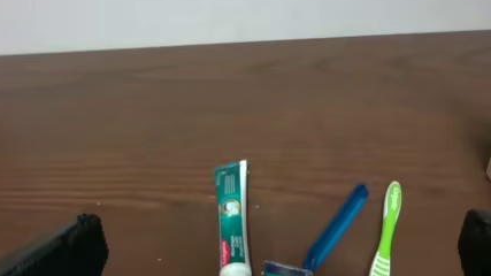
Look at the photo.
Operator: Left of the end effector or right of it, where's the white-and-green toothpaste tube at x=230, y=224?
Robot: left
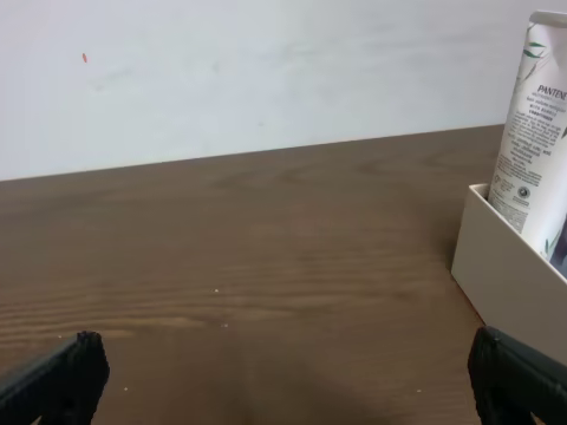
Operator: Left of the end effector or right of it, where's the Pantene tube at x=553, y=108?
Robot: right
